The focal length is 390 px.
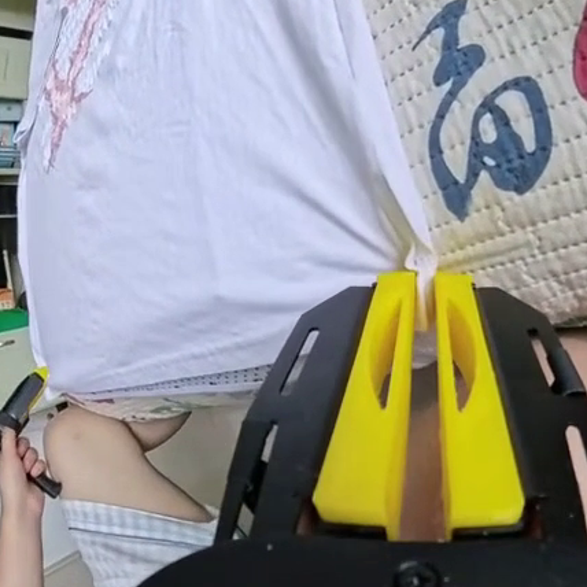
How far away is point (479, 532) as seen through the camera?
5.2 cm

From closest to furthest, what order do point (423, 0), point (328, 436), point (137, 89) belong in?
1. point (328, 436)
2. point (423, 0)
3. point (137, 89)

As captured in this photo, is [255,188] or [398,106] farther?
[255,188]

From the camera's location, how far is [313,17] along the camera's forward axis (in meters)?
0.195

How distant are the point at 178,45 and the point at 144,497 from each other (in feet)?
2.125

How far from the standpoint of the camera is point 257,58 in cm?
23.6

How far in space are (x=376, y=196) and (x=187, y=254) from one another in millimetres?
152

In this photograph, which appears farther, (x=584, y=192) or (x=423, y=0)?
(x=423, y=0)

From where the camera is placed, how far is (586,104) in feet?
0.389

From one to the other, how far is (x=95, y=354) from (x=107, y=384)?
52 mm

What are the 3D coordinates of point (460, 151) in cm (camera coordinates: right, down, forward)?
(7.4, -6.7, 16.0)

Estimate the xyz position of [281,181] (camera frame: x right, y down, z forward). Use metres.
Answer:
(-0.009, -0.066, 0.229)

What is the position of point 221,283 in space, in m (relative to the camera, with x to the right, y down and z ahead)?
(-0.049, -0.007, 0.268)

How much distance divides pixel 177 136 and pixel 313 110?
0.119 meters

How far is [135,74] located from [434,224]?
305mm

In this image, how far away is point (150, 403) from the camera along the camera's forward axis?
1.898 ft

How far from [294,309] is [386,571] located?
0.650 ft

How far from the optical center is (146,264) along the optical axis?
31.3 cm

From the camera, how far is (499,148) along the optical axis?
14.7 centimetres

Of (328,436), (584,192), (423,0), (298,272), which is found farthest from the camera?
(298,272)

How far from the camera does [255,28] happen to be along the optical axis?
236mm

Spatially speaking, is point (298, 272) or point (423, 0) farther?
point (298, 272)

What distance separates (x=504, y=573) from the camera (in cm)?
4.0
